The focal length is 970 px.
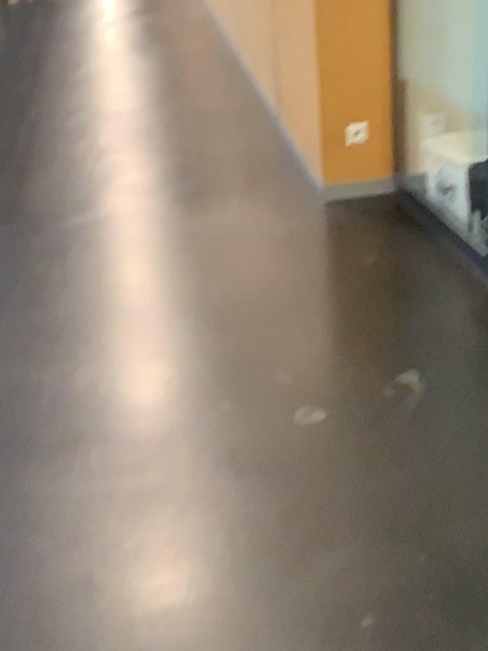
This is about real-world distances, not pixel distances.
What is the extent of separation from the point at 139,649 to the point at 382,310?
1.70 meters

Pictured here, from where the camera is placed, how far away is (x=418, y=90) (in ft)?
13.9

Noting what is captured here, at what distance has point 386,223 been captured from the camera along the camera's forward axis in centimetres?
417

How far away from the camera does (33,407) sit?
2849 millimetres

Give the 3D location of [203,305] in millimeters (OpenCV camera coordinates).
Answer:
(-143, -70, 3449)

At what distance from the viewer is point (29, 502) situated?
238 centimetres

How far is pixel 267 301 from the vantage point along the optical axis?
3451 millimetres

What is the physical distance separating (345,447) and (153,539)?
0.58m

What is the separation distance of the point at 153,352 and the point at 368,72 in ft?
5.77

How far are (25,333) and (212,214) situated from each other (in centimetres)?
131

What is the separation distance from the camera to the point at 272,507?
229 centimetres

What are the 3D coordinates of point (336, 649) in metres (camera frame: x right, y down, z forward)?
(0.17, 0.61, 1.85)

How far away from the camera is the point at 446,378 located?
9.26 ft

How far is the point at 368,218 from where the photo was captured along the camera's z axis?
4224mm

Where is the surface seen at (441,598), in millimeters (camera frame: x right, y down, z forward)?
(393, 542, 1960)

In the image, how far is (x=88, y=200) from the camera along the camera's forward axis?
4699 mm
